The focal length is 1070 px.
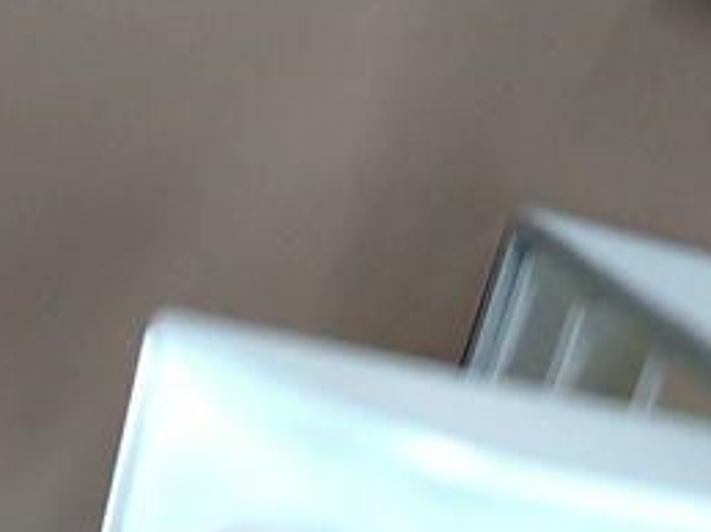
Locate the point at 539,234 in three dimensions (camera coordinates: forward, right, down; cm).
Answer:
(47.6, 7.9, -1.4)

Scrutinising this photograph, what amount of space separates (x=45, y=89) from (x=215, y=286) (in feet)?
0.379

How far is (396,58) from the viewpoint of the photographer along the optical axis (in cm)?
45.9

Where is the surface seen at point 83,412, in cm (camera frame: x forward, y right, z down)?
(48.8, -12.8, 6.9)

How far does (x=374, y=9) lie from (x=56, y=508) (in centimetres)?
27.6

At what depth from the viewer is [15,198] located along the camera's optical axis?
453mm

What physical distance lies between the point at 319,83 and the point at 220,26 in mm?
49

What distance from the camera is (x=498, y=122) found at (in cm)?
47.4

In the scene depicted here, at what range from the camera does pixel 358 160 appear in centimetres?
47.1

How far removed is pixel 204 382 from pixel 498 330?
28.4 cm

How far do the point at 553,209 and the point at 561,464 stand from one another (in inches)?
11.08

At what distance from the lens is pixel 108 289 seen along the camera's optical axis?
1.549 ft

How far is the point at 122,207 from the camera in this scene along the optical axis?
0.462 meters

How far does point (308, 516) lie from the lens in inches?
9.91

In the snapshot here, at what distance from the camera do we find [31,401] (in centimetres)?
48.2

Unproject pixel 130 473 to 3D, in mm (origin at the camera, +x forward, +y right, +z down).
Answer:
(248, -54, 49)

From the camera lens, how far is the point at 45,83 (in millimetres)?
440

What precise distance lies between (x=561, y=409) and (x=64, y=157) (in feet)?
0.912
